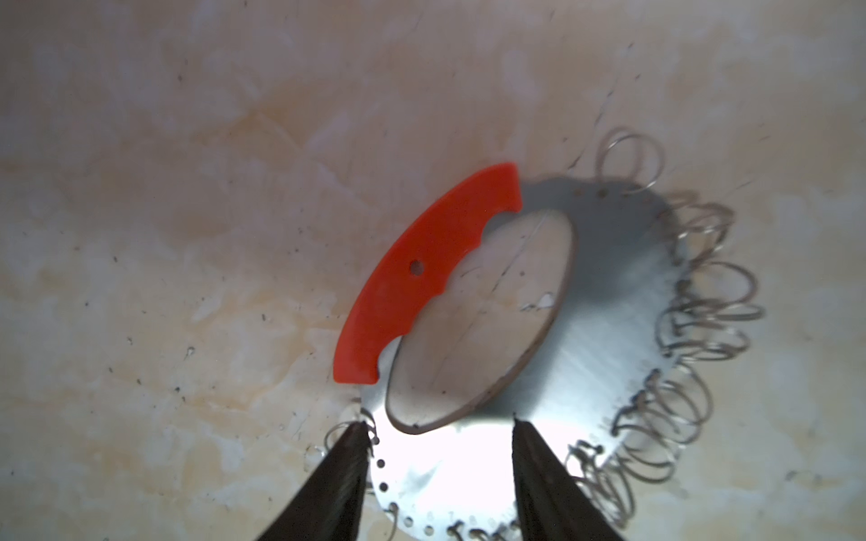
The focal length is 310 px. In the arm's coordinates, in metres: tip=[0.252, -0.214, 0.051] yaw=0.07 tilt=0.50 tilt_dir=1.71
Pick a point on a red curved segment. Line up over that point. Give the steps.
Red curved segment: pixel (410, 275)
Going straight down, the gripper lands at: (440, 390)
Offset right in the image ≈ -0.014 m
Offset up in the image ≈ 0.049 m
Image right, in the arm's axes = (cos(yaw), sin(yaw)) = (cos(0.07), sin(0.07)) = (0.998, 0.070)
Image up, in the arm's axes = (-sin(yaw), cos(yaw)) = (-0.070, 0.998)
Move = offset right · image right + offset up · image up = -0.014 · (0.998, 0.070) + 0.049 · (-0.070, 0.998) = (-0.017, 0.048) m
Goal = tip + move = (0.252, -0.214) + (-0.017, 0.048) = (0.235, -0.166) m
Length of the move = √((-0.017)² + 0.048²) = 0.051 m
Lined up before moving (within 0.02 m)? 0.051 ≥ 0.02, so no
